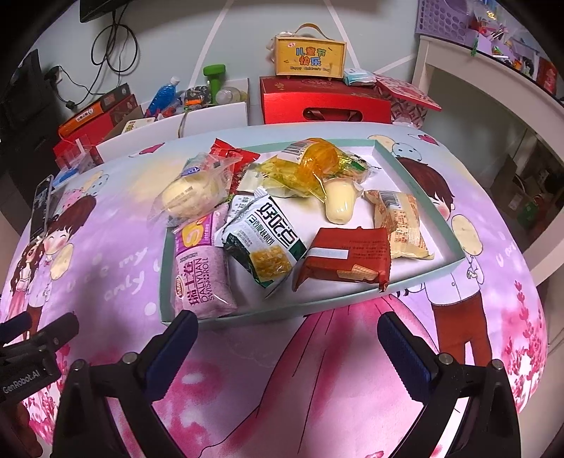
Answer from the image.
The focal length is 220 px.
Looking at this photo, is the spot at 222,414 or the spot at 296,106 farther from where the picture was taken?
the spot at 296,106
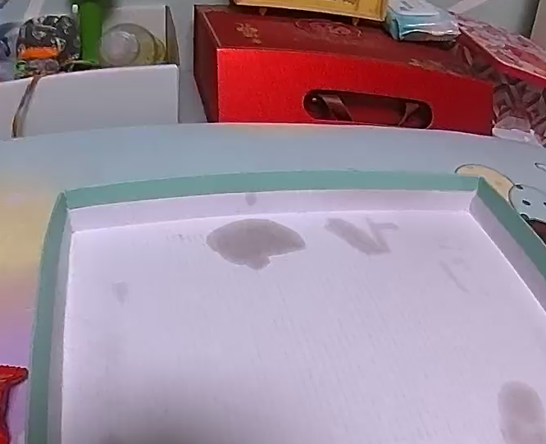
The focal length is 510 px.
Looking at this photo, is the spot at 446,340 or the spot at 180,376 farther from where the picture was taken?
the spot at 446,340
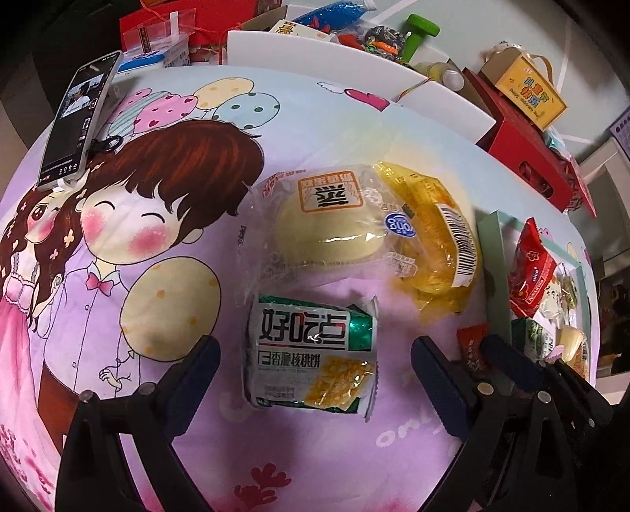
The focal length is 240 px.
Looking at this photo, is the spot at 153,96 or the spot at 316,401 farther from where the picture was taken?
the spot at 153,96
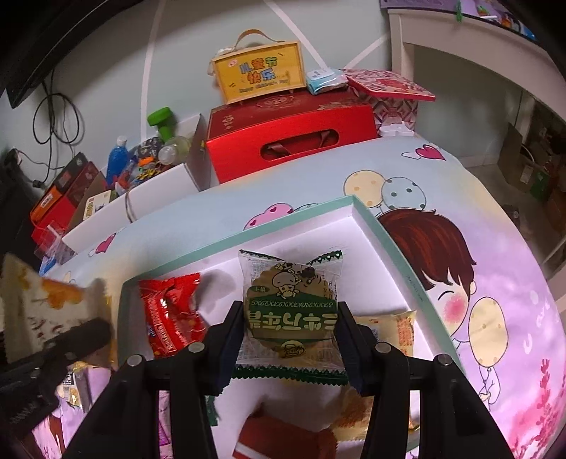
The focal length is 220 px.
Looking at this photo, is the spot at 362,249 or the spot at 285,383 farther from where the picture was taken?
the spot at 362,249
